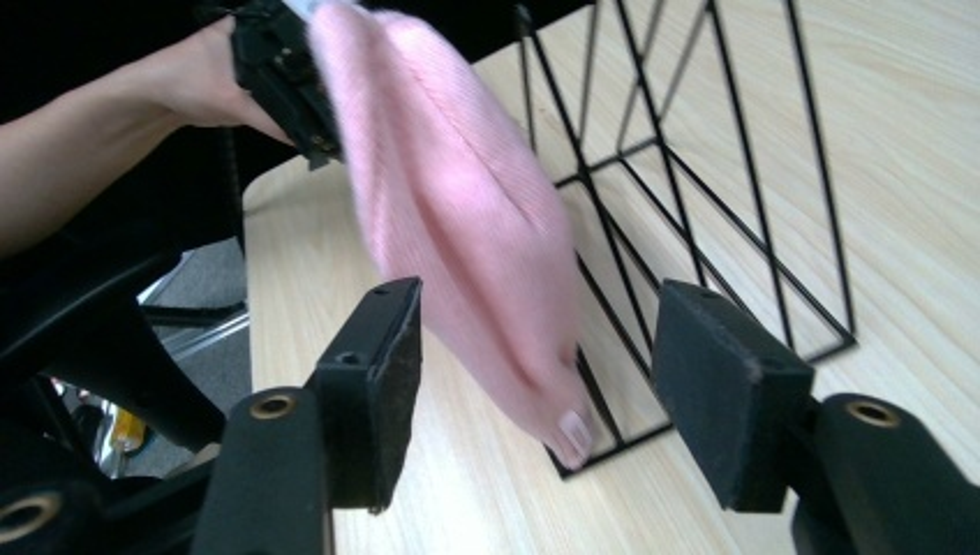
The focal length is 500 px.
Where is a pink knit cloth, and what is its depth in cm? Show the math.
Location: (461, 211)
Opposite edges: (383, 277), (546, 176)
Size in the image = √((546 - 383)² + (277 - 176)²) = 192 px
Real size ≈ 6.3 cm
Depth = focal length × real size / size in the image = 500 × 6.3 / 192 = 16.4 cm
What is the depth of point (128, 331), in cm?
45.3
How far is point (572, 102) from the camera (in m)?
0.413
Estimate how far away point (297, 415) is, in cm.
6.5
